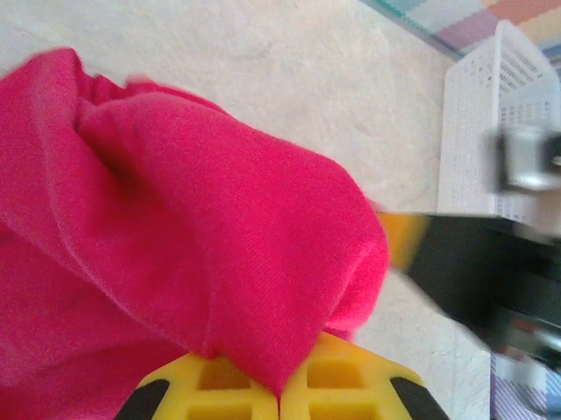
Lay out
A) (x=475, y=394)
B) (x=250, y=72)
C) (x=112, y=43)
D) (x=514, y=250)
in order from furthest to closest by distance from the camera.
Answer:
(x=475, y=394) > (x=250, y=72) > (x=112, y=43) > (x=514, y=250)

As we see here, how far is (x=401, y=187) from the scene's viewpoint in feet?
1.73

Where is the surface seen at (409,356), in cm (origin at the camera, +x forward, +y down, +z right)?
(53.0, 22.6, 20.8)

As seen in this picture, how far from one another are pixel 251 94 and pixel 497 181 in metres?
0.26

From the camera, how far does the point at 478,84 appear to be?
525 mm

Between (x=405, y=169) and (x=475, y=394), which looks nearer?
(x=405, y=169)

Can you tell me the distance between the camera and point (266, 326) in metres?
0.07

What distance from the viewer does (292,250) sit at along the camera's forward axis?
0.268ft

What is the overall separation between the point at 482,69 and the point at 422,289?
480 millimetres

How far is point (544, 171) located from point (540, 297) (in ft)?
0.24

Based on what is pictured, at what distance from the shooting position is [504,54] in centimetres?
56.8

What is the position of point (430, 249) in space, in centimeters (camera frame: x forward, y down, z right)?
(19.1, 2.2, 8.7)

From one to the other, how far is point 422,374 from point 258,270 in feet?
1.91

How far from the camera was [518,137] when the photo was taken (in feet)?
0.66

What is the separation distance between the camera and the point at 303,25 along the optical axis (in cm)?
42.2

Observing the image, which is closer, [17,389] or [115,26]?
[17,389]

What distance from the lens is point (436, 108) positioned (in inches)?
23.20

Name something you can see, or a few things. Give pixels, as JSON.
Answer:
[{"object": "red cloth", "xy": [176, 246]}]
